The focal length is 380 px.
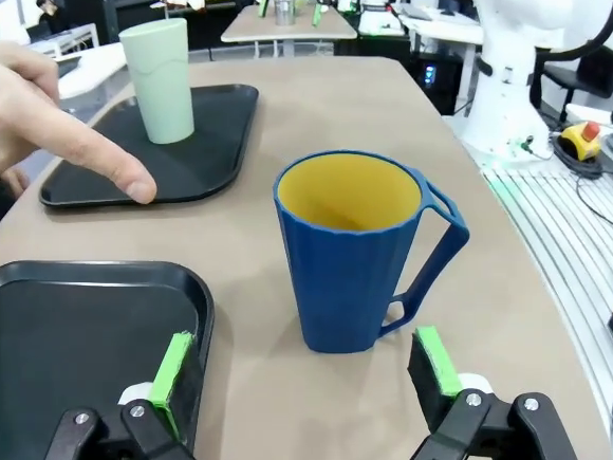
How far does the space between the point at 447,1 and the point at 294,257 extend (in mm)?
2876

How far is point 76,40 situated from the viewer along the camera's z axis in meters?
2.946

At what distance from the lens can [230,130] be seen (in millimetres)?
499

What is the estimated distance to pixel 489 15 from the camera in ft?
1.964

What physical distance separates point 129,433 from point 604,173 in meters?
1.008

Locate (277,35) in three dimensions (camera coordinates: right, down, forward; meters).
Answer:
(-0.124, -0.834, 1.493)

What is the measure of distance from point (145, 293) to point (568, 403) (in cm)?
32.7

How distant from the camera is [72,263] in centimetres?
29.0

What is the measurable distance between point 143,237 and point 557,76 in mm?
2773

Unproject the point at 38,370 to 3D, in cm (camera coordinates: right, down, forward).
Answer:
(-19.8, 10.3, 22.0)

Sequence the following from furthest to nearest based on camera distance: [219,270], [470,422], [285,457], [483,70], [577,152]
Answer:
[577,152] > [483,70] > [219,270] > [285,457] > [470,422]

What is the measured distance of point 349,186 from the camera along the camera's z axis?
0.230 metres

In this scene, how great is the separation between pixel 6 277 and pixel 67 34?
153.72 inches

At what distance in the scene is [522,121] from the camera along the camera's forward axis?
2.214 ft

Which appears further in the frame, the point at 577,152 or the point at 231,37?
the point at 231,37

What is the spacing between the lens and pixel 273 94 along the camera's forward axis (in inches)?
24.20

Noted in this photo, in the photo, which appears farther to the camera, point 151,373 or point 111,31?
point 111,31

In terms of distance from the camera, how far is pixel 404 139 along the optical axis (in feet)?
1.596

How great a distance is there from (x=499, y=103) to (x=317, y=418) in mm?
685

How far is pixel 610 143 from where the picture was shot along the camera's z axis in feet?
2.330

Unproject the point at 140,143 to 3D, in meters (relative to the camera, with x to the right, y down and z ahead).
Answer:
(-0.229, -0.120, 0.485)

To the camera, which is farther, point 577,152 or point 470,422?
point 577,152

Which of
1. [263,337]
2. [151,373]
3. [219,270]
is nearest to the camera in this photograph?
[151,373]
